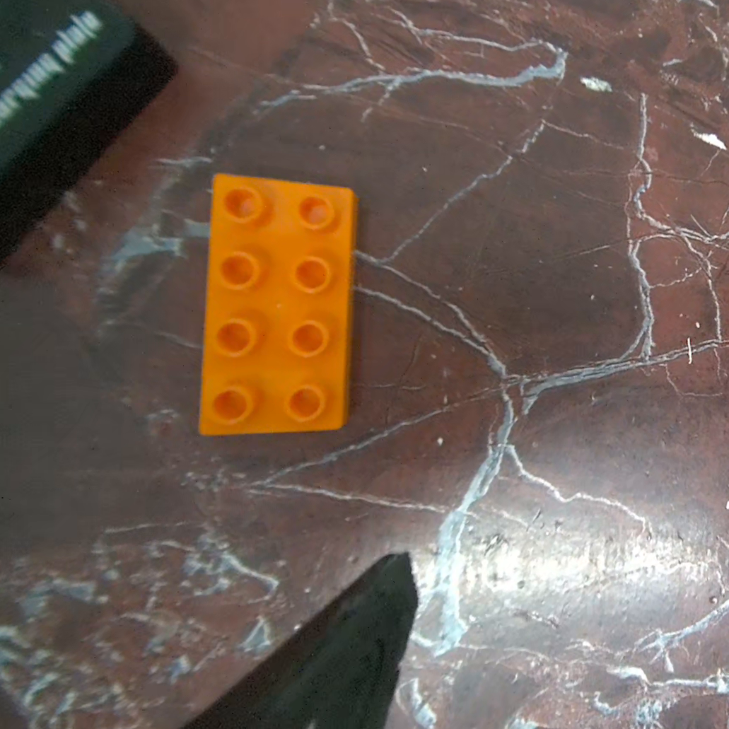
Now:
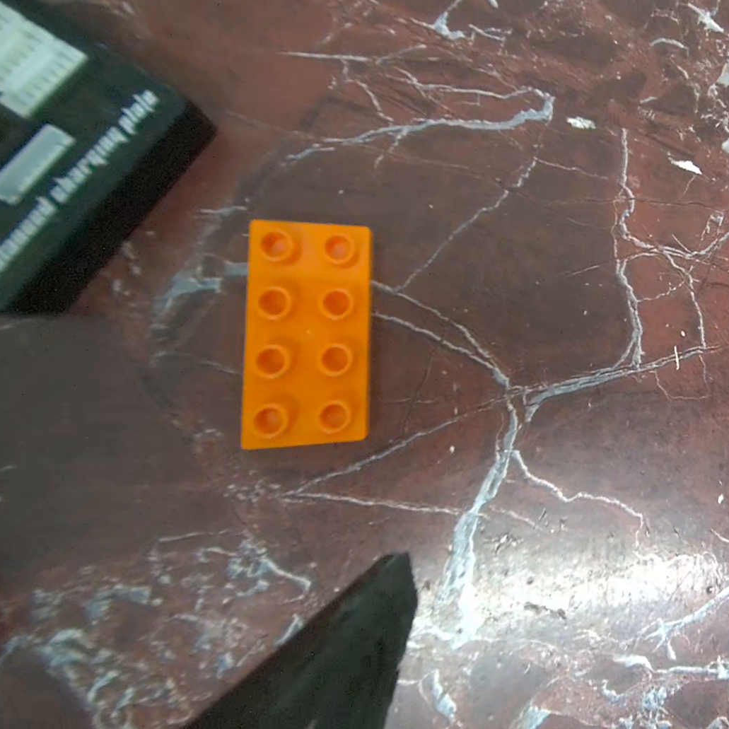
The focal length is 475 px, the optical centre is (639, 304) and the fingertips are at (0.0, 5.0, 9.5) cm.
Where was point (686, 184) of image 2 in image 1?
[709, 160]
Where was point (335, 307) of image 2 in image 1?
[310, 279]
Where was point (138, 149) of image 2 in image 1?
[76, 82]
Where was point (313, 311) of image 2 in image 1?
[284, 282]
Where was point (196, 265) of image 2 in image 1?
[151, 222]
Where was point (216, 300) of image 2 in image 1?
[175, 264]
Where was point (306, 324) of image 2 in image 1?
[276, 296]
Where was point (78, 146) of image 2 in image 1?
[3, 74]
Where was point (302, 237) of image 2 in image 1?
[273, 197]
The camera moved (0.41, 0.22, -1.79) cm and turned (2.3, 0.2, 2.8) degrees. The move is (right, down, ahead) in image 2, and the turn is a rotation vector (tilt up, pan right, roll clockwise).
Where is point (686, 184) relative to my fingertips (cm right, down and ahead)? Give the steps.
Match in image 1: (709, 160)
Lens distortion: small
Corrected for the turn = (709, 160) rotated by (-2.3, -0.2, -2.8) degrees = (700, 177)
Shift in x = 700 - 686 = 14 px
Pixels from centre = 700 - 639 = 61 px
Depth = (focal length * move right - pixels from centre * move ahead) / shift = (475 * 0.41 - 61 * (-1.79)) / 14 = (194.75 - (-109.19)) / 14 = 303.94 / 14 = 21.7 cm
Right of the camera: about 2.2 cm
Down from the camera: about -5.1 cm
Offset = (right, down, depth) - fingertips = (2.2, -5.1, 21.7) - (0.0, 5.0, 9.5) = (2.2, -10.1, 12.2) cm
Would closing now pinch that exact spot? no
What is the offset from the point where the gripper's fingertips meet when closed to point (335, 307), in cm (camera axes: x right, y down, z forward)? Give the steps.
Match in image 1: (310, 279)
Lens distortion: small
Corrected for the turn = (310, 279) rotated by (-2.3, -0.2, -2.8) degrees = (307, 314)
Shift in x = 307 - 335 = -28 px
Pixels from centre = 307 - 639 = -332 px
Depth = (focal length * move right - pixels from centre * move ahead) / shift = (475 * 0.41 - (-332) * (-1.79)) / (-28) = (194.75 - 594.28) / (-28) = -399.53 / (-28) = 14.3 cm
Right of the camera = (x - centre x) * depth / focal length = (335 - 639) * 14.3 / 475 = -9.2 cm
Down from the camera = (y - centre y) * depth / focal length = (307 - 304) * 14.3 / 475 = 0.1 cm
Offset = (right, down, depth) - fingertips = (-9.2, 0.1, 14.3) - (0.0, 5.0, 9.5) = (-9.2, -4.9, 4.8) cm
Would closing now pinch that exact spot? no
